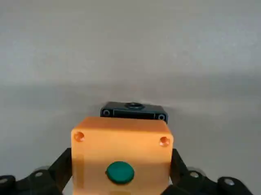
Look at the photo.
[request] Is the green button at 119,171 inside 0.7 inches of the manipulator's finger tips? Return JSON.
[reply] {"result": false}
